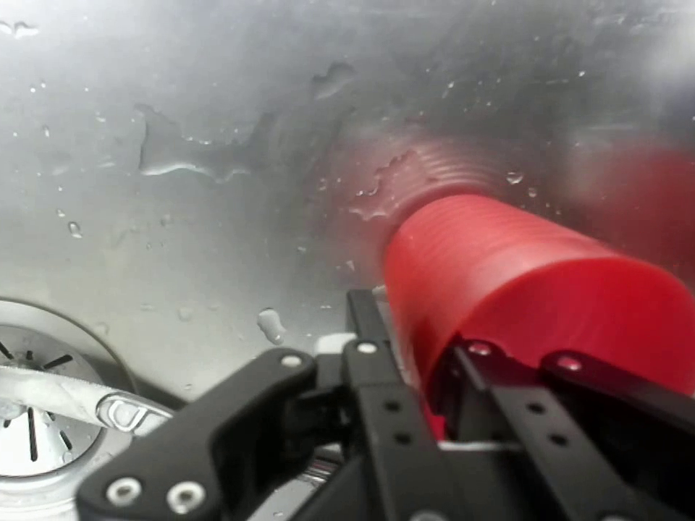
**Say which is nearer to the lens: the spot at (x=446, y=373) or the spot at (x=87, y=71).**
spot at (x=446, y=373)

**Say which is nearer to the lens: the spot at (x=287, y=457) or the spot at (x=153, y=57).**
spot at (x=287, y=457)

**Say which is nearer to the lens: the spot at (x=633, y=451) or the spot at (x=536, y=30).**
spot at (x=633, y=451)

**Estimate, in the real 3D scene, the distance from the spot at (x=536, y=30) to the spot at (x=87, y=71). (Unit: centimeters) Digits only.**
15.1

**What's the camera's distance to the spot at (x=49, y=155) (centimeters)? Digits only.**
17.7

